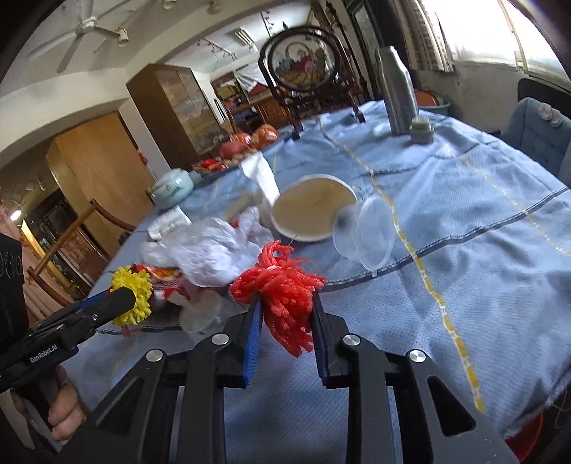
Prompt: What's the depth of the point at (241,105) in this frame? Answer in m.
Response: 4.404 meters

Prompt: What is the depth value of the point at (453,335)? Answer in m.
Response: 0.093 meters

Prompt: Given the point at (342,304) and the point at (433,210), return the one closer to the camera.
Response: The point at (342,304)

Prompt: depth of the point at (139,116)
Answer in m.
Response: 1.848 meters

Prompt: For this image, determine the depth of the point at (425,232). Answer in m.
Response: 0.168 meters

